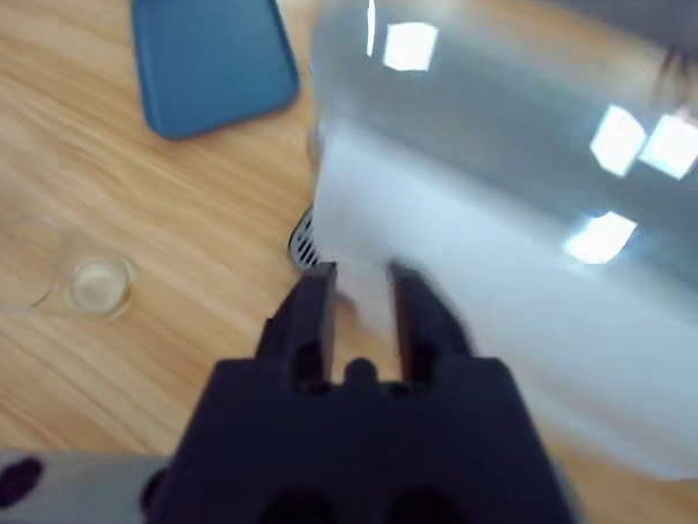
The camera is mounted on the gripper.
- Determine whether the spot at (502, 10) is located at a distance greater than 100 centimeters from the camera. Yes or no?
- no
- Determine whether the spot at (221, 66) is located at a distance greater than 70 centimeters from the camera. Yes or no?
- no
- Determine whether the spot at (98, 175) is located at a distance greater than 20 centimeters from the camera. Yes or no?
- yes
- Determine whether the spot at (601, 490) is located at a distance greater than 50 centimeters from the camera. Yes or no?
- no
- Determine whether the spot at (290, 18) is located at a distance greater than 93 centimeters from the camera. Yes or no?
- no
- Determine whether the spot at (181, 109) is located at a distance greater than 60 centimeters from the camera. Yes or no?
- no
